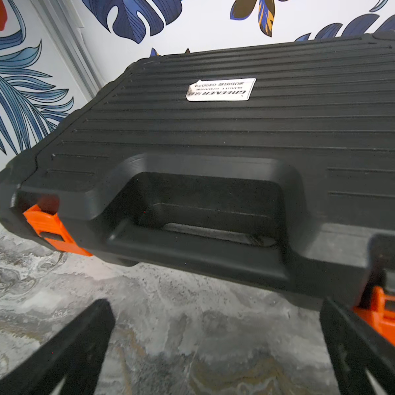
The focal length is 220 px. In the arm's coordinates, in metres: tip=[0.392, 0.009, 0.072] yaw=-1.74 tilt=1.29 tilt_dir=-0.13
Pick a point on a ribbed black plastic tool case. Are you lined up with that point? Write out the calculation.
Ribbed black plastic tool case: pixel (248, 136)
Spot straight below the gripper: (231, 350)
Gap right in the picture ≈ 0.025 m
Gap up in the picture ≈ 0.100 m
Picture right, in the arm's axes = (cos(yaw), sin(yaw)) = (cos(-1.74), sin(-1.74)) = (-0.168, -0.986)
Picture up, in the arm's axes = (-sin(yaw), cos(yaw)) = (0.986, -0.168)
Move = gap right × picture right + gap up × picture up = 0.025 × (-0.168, -0.986) + 0.100 × (0.986, -0.168) = (0.094, -0.041) m
New position = tip + move = (0.392, 0.009) + (0.094, -0.041) = (0.486, -0.032) m
Distance to move = √(0.094² + (-0.041)²) = 0.103 m
Lined up (within 0.02 m)? 0.103 ≥ 0.02, so no
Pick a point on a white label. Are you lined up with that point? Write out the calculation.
White label: pixel (220, 89)
Spot straight below the gripper: (231, 350)
Gap right in the picture ≈ 0.006 m, after correcting for the viewing angle (in raw pixels, the point is left of the landing spot)
Gap up in the picture ≈ 0.178 m
Picture right, in the arm's axes = (cos(yaw), sin(yaw)) = (cos(-1.74), sin(-1.74)) = (-0.168, -0.986)
Picture up, in the arm's axes = (-sin(yaw), cos(yaw)) = (0.986, -0.168)
Move = gap right × picture right + gap up × picture up = 0.006 × (-0.168, -0.986) + 0.178 × (0.986, -0.168) = (0.174, -0.036) m
New position = tip + move = (0.392, 0.009) + (0.174, -0.036) = (0.566, -0.027) m
Distance to move = √(0.174² + (-0.036)²) = 0.178 m
Lined up (within 0.02 m)? 0.178 ≥ 0.02, so no
